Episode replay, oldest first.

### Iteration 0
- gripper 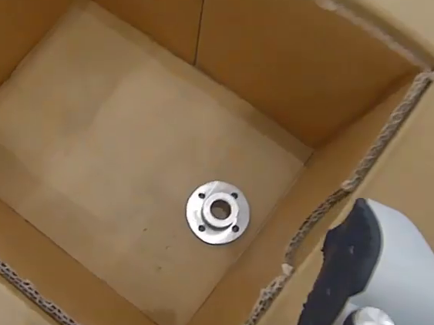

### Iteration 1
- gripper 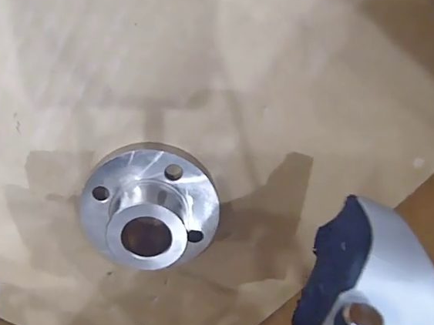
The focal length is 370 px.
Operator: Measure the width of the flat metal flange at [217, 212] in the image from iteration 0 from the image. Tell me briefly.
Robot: About 5.8 cm, judging by the image.
